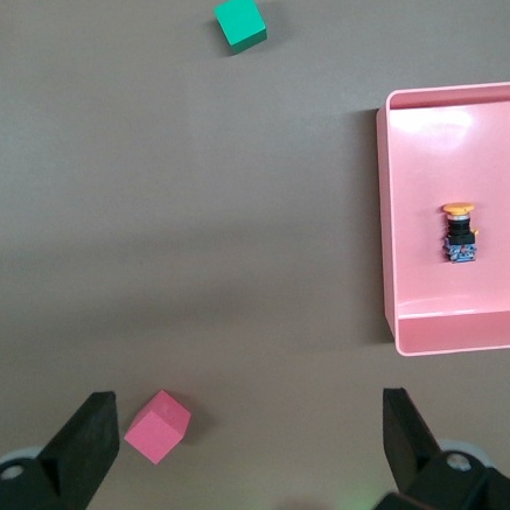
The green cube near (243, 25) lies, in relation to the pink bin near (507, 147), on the left side of it in the image.
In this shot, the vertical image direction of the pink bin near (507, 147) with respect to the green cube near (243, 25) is down.
